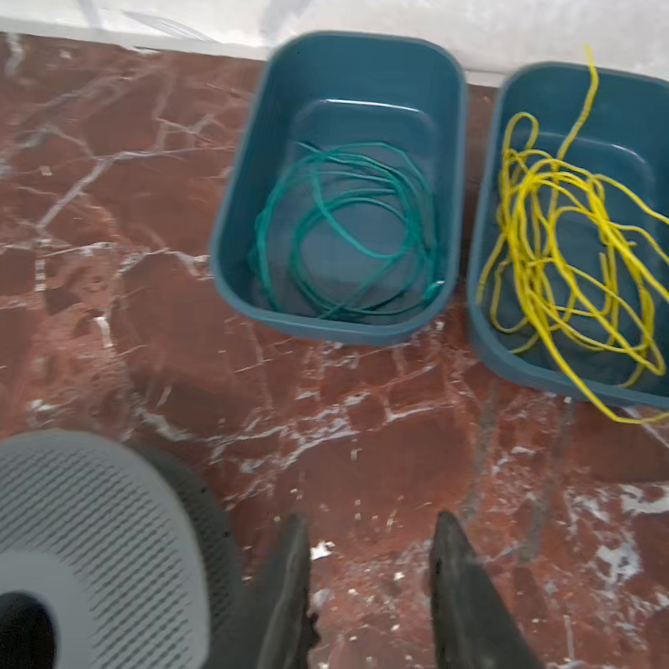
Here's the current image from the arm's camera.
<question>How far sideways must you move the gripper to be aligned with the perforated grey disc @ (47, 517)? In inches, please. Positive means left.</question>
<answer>6.5</answer>
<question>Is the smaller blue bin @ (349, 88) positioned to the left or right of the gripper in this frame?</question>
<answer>left</answer>
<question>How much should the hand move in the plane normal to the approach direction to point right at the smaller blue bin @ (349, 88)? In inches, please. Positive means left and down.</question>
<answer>(0.4, -2.0)</answer>
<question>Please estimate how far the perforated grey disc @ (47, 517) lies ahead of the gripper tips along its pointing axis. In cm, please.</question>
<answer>9.5</answer>
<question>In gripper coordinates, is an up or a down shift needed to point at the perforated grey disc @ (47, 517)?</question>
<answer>down</answer>
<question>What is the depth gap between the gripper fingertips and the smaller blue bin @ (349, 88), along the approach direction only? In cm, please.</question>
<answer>37.6</answer>
